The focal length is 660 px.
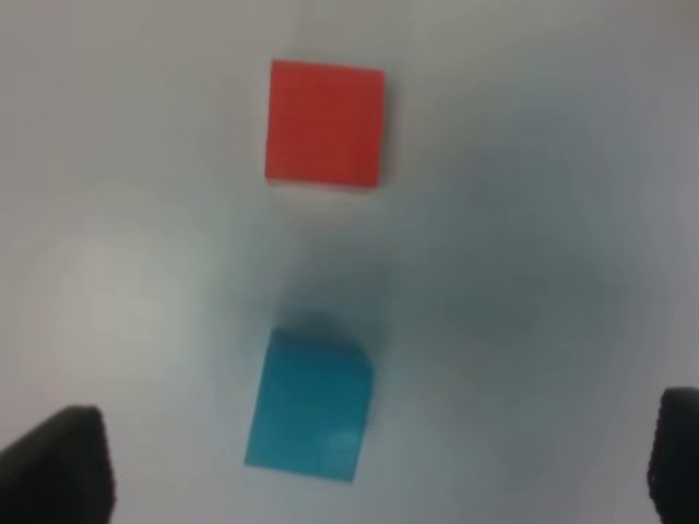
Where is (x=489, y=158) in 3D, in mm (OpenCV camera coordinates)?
(59, -45, 275)

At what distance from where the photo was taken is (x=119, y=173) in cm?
26.2

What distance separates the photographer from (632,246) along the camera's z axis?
0.920 feet

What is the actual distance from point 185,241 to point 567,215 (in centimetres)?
15.8

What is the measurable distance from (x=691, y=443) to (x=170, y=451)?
0.682 feet

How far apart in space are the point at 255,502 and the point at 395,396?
0.233 feet

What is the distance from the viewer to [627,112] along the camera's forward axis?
28.0cm

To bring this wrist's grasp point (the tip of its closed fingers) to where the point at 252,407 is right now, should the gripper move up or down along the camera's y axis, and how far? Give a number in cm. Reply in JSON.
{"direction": "down", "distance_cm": 2.7}

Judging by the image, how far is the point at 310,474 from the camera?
0.779 ft

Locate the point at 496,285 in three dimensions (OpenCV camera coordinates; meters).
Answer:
(0.062, 0.008, 0.276)

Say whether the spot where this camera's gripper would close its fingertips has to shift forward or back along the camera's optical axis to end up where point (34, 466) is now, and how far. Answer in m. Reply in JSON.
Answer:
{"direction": "back", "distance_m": 0.024}

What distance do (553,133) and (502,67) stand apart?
0.035 metres

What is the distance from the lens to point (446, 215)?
273 mm

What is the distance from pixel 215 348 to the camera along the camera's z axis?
266 millimetres

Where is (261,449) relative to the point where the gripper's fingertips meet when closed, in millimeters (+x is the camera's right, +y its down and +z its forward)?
(-35, 35, 116)

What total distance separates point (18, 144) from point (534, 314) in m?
0.218

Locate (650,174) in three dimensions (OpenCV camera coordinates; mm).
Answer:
(128, -39, 281)

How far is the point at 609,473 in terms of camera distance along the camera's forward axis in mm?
281

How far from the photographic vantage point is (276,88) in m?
0.231

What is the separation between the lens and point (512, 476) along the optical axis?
277 mm

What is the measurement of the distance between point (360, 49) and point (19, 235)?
0.154 metres

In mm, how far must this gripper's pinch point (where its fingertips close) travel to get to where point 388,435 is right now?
158
